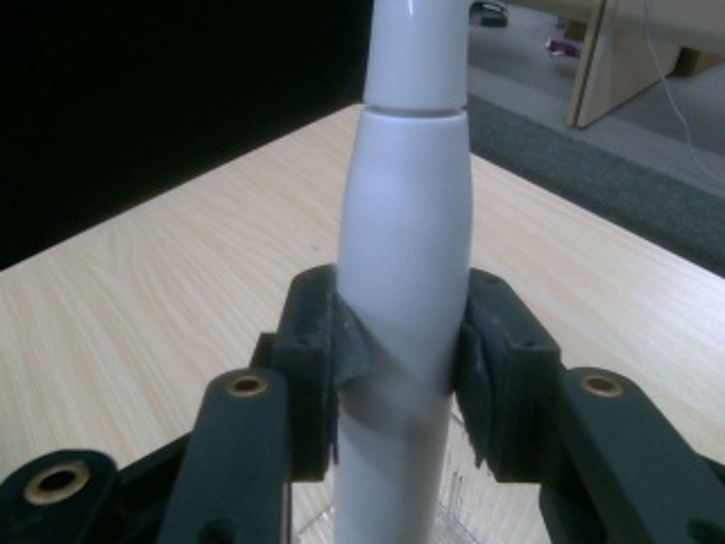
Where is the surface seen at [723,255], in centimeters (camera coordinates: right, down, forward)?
(97.6, -4.6, 135.1)

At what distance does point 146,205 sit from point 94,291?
0.120m

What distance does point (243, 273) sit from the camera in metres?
0.426

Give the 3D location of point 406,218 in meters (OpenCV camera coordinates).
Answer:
(0.007, -0.009, 0.080)

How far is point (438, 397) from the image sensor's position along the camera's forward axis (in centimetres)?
9.4

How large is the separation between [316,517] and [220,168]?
1.273 feet

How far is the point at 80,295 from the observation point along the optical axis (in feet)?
1.387

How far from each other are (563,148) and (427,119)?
1684mm

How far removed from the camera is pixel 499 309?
0.086 meters

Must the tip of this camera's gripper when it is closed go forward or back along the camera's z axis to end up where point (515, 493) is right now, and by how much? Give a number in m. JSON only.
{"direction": "forward", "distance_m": 0.167}

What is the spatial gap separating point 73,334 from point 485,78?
1.812 m

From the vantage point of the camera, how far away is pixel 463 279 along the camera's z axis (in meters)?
0.088

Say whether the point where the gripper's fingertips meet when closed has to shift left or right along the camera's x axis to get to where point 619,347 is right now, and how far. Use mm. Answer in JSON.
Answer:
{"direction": "right", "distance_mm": 172}

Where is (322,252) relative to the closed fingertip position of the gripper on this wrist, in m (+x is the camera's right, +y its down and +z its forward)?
(-0.041, -0.023, 0.321)

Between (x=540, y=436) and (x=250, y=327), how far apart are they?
1.079 ft

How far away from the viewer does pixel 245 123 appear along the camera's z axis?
0.680 m

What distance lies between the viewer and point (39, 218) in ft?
1.859

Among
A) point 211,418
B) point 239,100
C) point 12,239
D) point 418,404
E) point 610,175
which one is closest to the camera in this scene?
point 211,418

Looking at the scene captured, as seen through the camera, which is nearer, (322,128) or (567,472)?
(567,472)

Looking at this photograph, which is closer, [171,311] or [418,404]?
[418,404]

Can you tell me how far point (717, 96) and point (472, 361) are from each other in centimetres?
201.2

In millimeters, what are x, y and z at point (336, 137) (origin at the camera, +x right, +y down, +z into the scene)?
(-30, -155, 564)

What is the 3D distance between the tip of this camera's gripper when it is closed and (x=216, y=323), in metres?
0.305

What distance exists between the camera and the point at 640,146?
149.1 cm

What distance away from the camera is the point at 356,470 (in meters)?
0.103

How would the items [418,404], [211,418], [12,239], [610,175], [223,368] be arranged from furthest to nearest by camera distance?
[610,175] → [12,239] → [223,368] → [418,404] → [211,418]

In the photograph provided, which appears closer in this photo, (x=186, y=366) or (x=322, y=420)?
(x=322, y=420)
